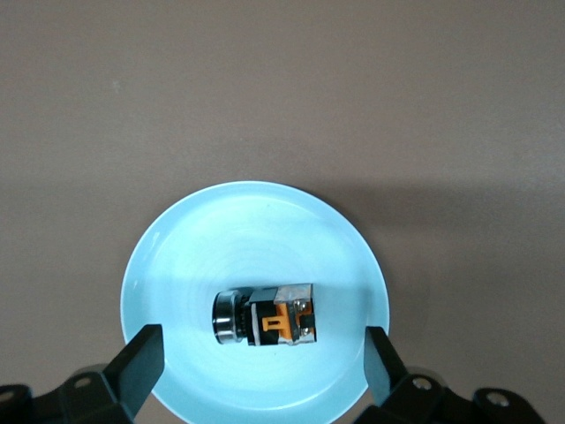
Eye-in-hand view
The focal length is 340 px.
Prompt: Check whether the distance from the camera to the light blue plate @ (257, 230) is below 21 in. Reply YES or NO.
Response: YES

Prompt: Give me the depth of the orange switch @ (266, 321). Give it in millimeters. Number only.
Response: 218

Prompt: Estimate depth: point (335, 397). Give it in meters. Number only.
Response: 0.241

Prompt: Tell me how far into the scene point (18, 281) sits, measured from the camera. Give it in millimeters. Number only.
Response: 264

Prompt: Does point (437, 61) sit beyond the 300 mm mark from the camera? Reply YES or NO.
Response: NO

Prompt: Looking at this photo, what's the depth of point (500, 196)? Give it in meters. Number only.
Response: 0.232

